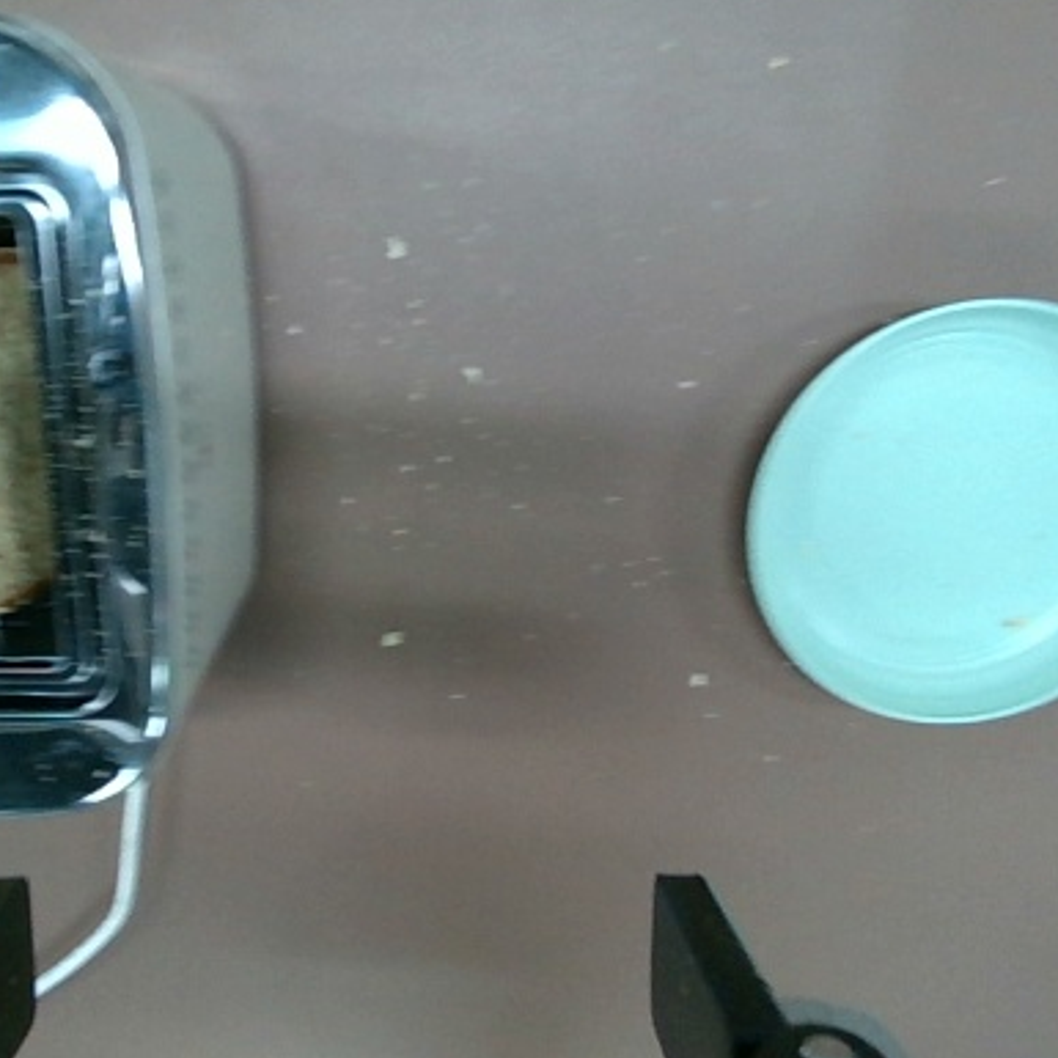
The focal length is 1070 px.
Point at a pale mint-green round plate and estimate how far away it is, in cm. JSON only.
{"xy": [974, 512], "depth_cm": 49.7}
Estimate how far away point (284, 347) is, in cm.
48.6
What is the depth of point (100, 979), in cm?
57.5
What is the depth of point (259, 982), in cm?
57.4
